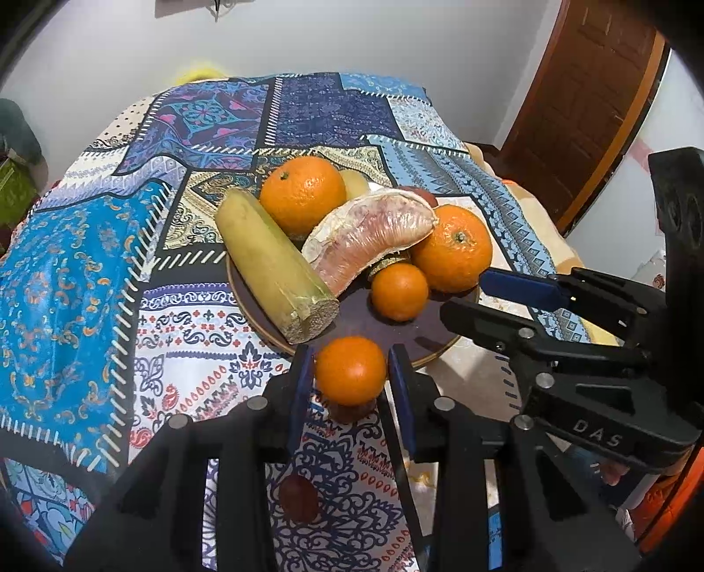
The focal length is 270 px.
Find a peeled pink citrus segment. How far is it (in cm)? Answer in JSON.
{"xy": [369, 237], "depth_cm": 16.7}
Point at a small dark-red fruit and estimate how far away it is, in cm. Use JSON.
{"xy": [299, 497], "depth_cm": 10.2}
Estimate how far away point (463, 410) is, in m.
0.073
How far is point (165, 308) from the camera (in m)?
0.155
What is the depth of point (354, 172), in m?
0.227
